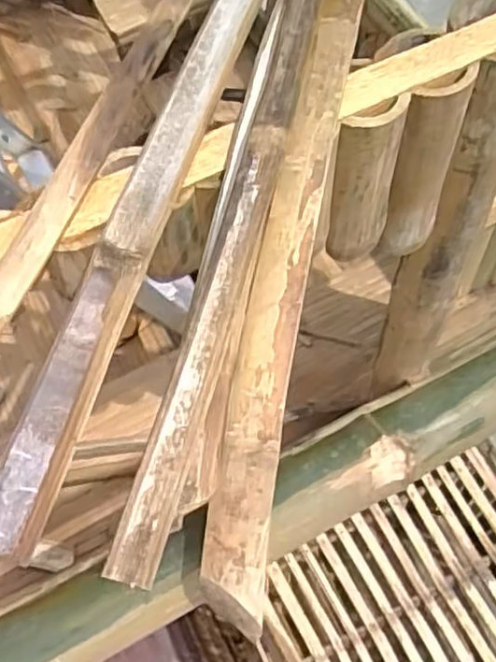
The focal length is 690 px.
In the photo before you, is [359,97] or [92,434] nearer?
[359,97]

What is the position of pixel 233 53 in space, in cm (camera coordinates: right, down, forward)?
(-1.4, -27.1, 66.1)

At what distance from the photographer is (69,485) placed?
5.859ft

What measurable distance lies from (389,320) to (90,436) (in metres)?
0.962

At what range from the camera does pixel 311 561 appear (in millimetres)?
1388

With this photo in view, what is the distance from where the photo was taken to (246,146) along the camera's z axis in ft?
1.847

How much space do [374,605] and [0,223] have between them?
1.088 m

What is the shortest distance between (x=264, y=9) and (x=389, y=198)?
243mm

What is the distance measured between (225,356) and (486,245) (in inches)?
32.08

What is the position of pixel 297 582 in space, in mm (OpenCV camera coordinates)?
(99, 497, 1384)

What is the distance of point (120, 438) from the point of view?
176.9 cm

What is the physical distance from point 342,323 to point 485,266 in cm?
76.8

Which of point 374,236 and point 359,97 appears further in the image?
point 374,236

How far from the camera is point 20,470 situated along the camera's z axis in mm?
472

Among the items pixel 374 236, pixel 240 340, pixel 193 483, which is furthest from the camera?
pixel 374 236

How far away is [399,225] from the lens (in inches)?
32.08

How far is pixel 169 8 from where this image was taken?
66.8 cm

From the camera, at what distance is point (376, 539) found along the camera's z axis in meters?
1.403

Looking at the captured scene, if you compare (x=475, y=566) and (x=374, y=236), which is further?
(x=475, y=566)

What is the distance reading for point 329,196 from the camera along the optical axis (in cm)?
68.6

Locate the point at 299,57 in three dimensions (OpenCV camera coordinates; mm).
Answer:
(47, -248, 613)

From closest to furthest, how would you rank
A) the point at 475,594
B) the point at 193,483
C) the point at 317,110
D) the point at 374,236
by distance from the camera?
the point at 193,483, the point at 317,110, the point at 374,236, the point at 475,594

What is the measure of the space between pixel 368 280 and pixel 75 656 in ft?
5.370
